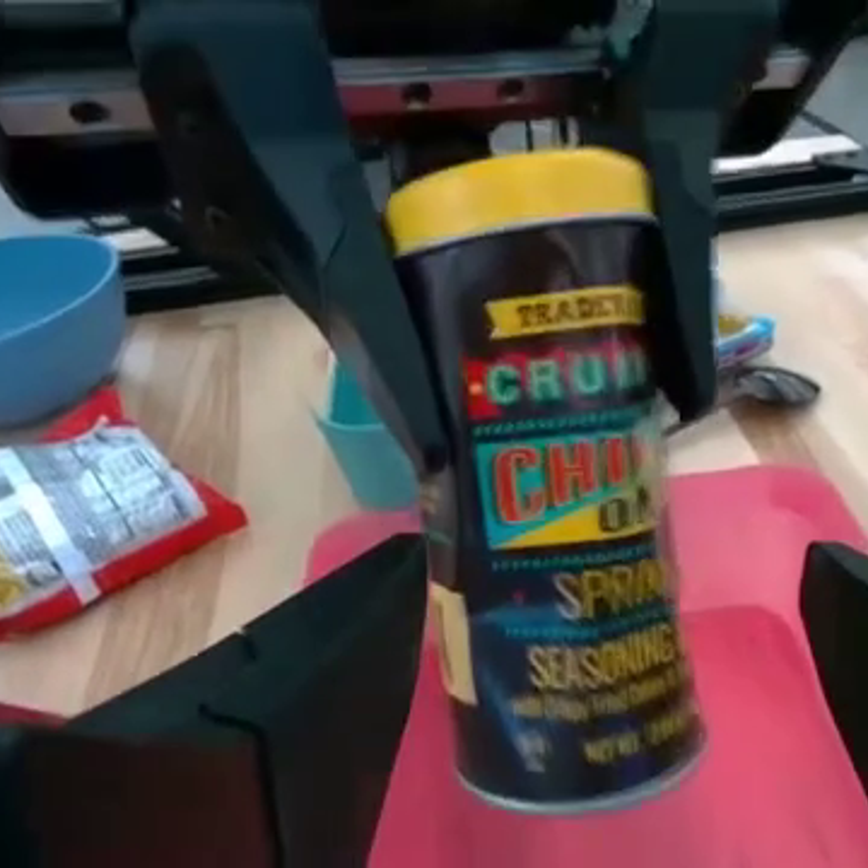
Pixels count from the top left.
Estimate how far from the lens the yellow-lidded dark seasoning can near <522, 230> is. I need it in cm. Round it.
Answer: 12 centimetres
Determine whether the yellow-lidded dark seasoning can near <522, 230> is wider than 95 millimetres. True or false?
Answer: false
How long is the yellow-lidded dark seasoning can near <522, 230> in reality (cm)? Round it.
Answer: 10 centimetres
